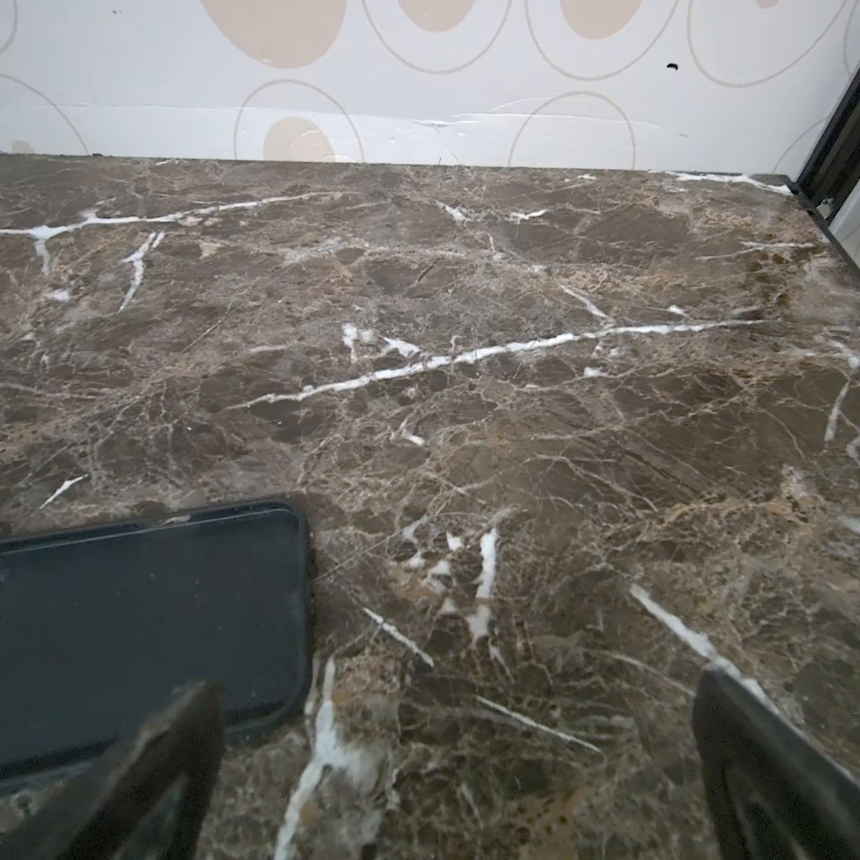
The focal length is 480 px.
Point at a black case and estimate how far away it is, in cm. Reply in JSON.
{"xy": [136, 607], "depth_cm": 16.4}
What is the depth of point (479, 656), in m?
0.161
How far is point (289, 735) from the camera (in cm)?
14.7
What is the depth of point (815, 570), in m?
0.181
